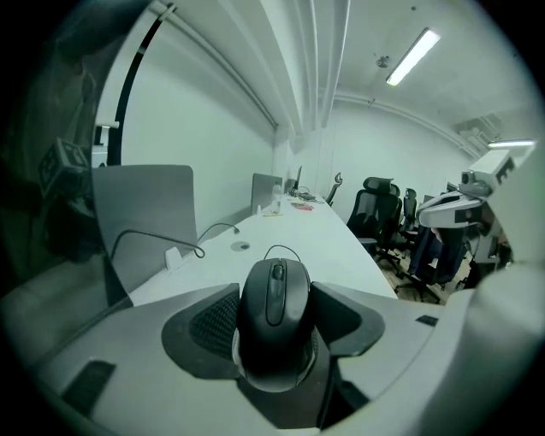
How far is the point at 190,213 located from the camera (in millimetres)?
319

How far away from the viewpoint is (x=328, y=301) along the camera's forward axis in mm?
80

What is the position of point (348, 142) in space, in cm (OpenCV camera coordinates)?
(157.2, -157.7, 223.5)

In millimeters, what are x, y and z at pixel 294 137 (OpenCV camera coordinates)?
(432, -1584, 2276)

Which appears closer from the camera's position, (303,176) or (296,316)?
(296,316)

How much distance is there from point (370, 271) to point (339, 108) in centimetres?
324.3

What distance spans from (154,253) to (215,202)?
2.027 feet

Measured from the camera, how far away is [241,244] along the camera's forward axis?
444mm

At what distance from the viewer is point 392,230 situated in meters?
1.26

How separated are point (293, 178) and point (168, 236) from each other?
8.547 feet

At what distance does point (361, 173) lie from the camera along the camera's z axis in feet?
7.60

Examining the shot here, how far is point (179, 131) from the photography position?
17.86 inches

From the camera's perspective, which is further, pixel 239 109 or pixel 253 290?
pixel 239 109

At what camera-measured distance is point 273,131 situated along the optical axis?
1.64 meters

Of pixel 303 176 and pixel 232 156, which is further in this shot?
pixel 303 176

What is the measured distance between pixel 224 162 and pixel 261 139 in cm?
73.3

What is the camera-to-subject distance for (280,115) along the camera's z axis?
139.4 centimetres

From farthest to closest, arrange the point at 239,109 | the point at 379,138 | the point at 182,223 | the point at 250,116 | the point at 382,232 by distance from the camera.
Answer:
the point at 379,138 → the point at 382,232 → the point at 250,116 → the point at 239,109 → the point at 182,223

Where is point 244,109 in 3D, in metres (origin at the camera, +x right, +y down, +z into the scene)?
(-0.238, -0.917, 0.889)

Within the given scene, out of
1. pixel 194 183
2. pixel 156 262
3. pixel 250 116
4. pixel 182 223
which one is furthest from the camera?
pixel 250 116

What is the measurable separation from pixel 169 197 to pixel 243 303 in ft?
0.94

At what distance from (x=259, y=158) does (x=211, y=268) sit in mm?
1337

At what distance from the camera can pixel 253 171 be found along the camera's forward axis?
1.29 metres
